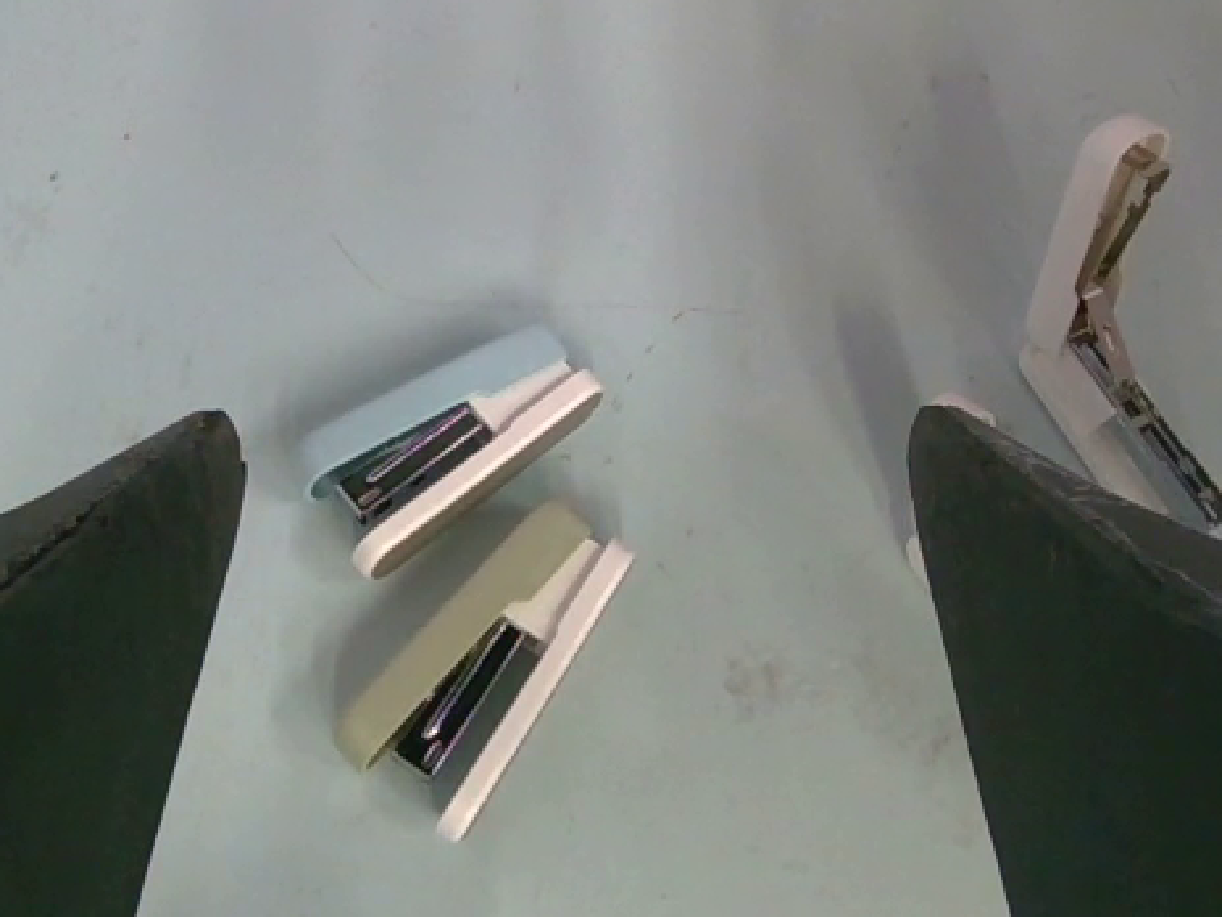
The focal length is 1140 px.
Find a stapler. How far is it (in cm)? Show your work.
Position in the image: (409, 462)
Endpoints: (346, 505), (573, 367)
Span in pixels = √((573 - 346)² + (505 - 367)²) = 266 px
Real span ≈ 9.1 cm
Distance from the camera = focal length × real span / span in pixels = 1140 × 9.1 / 266 = 39.0 cm
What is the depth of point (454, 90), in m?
0.487
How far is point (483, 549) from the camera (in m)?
0.393
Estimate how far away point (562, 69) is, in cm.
50.2
